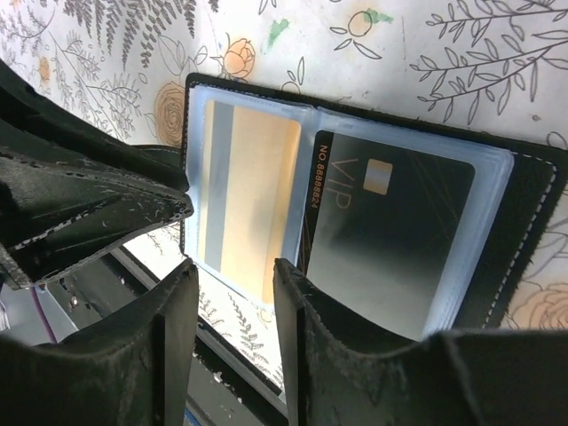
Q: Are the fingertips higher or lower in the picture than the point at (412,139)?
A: The fingertips are lower in the picture.
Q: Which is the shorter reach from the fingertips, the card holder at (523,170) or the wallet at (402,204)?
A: From the fingertips, the nearer of the card holder at (523,170) and the wallet at (402,204) is the wallet.
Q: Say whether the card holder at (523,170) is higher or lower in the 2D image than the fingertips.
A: The card holder at (523,170) is higher in the 2D image.
